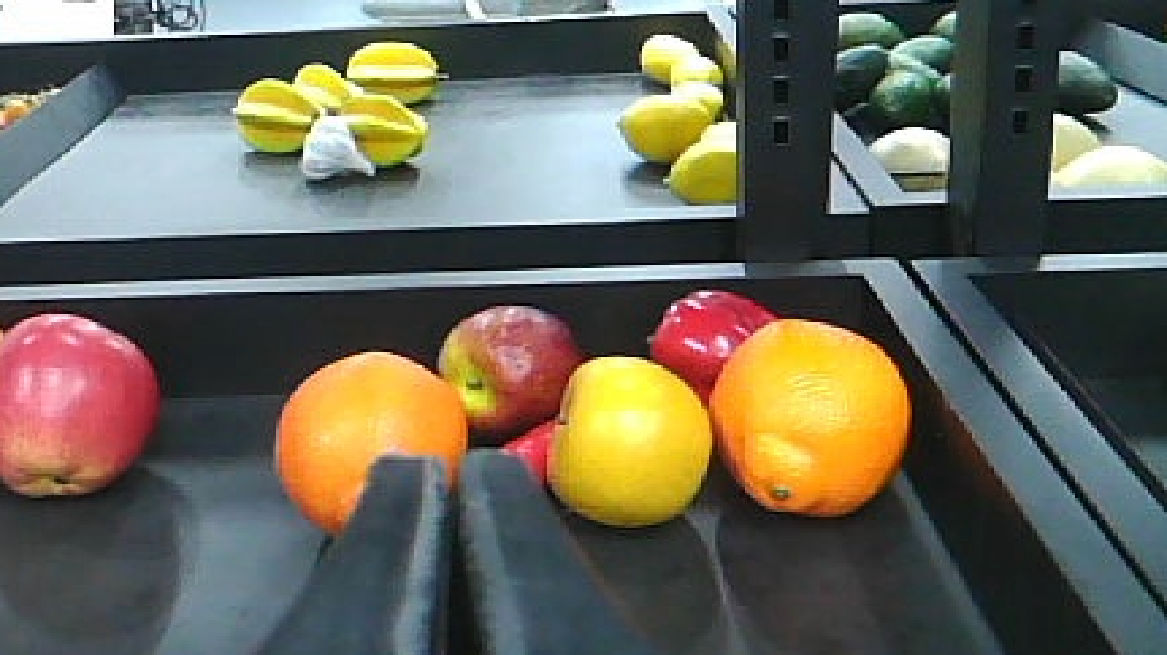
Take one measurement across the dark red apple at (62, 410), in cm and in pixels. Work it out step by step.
Actual span ≈ 9.5 cm
Endpoints: (20, 494), (104, 327)
Apparent span = √((104 - 20)² + (494 - 327)²) = 187 px
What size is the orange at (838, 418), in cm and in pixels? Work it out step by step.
Actual span ≈ 9.0 cm
Endpoints: (713, 418), (908, 418)
Apparent span = 908 - 713 = 195 px
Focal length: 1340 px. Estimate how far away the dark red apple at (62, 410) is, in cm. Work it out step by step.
Depth = focal length · actual span / apparent span = 1340 · 9.5 / 187 = 68.1 cm
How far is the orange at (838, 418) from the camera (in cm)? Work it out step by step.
Depth = focal length · actual span / apparent span = 1340 · 9.0 / 195 = 61.8 cm
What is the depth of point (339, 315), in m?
0.81
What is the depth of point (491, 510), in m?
0.10
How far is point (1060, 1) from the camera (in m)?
0.74
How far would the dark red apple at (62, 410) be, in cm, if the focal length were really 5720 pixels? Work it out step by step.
Depth = focal length · actual span / apparent span = 5720 · 9.5 / 187 = 290.6 cm
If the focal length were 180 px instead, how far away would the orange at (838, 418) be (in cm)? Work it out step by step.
Depth = focal length · actual span / apparent span = 180 · 9.0 / 195 = 8.3 cm
